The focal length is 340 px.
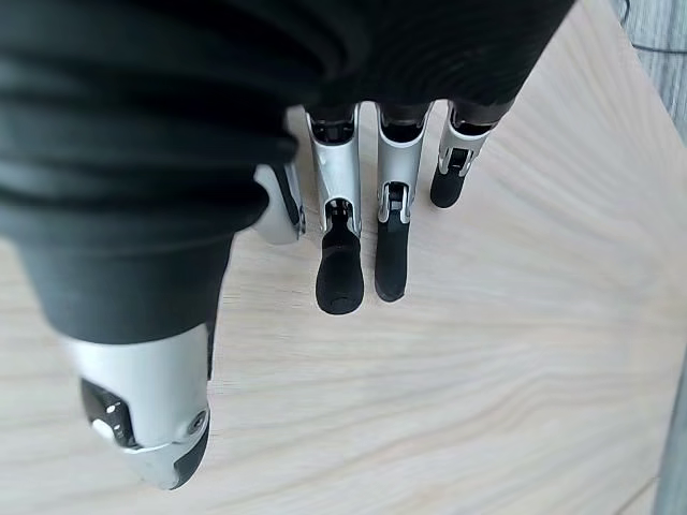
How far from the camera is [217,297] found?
0.223ft

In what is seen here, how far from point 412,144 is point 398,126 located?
1.4 cm

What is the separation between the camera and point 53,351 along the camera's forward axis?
11.7cm

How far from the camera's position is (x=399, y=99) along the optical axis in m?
0.073

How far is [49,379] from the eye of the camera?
11.8 centimetres

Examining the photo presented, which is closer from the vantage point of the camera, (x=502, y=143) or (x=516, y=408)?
(x=502, y=143)

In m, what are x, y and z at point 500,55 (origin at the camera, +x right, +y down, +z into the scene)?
(0.032, -0.040, 0.063)

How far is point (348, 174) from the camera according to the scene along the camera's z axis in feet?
0.448

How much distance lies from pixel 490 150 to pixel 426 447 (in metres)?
0.201

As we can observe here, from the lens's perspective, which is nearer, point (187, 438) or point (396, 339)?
point (187, 438)

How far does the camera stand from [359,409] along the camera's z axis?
0.647ft

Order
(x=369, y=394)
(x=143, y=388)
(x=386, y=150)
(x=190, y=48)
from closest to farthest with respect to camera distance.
(x=190, y=48) < (x=143, y=388) < (x=386, y=150) < (x=369, y=394)

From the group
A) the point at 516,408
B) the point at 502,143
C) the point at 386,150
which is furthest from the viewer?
the point at 516,408

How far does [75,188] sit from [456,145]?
144 mm

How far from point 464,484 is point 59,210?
28.8cm

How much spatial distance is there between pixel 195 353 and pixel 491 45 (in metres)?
0.080

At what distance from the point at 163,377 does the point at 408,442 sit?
7.77 inches

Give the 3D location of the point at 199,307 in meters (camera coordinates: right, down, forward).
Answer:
(-0.023, 0.006, 0.062)

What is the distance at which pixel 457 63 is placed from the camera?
0.064 meters

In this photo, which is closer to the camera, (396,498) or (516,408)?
(396,498)

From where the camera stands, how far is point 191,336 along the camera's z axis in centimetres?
6.4

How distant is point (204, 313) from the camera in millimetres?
64

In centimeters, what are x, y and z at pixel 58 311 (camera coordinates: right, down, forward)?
(-4.3, 0.6, 5.4)
